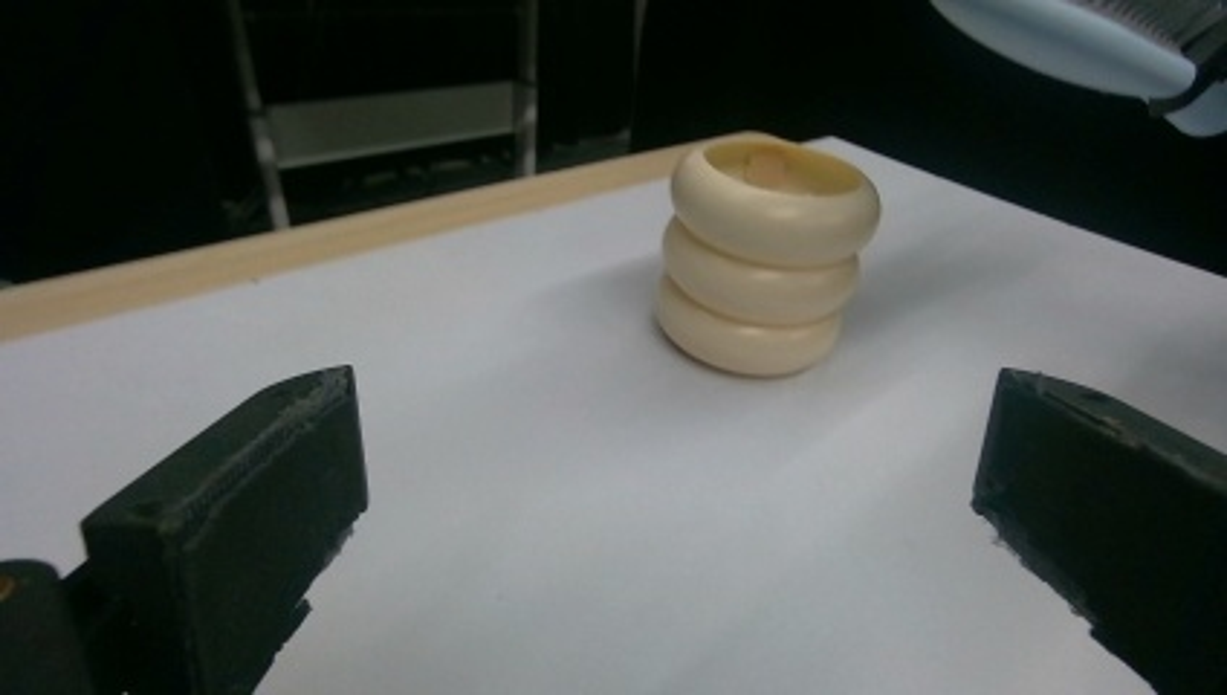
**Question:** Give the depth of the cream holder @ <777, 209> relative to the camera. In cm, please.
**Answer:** 27.5 centimetres

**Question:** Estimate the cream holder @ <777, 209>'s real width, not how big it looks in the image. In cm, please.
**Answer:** 9.7 centimetres

